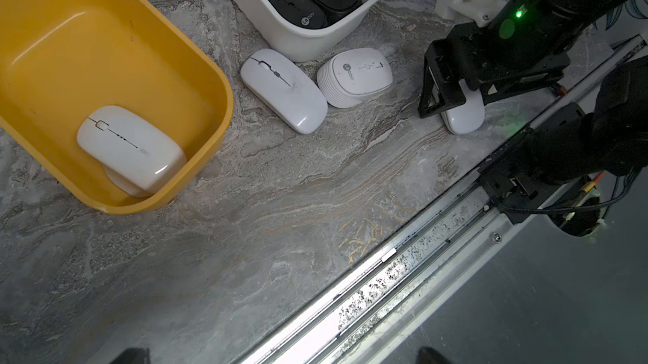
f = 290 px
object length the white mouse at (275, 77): 108 millimetres
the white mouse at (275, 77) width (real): 55 millimetres
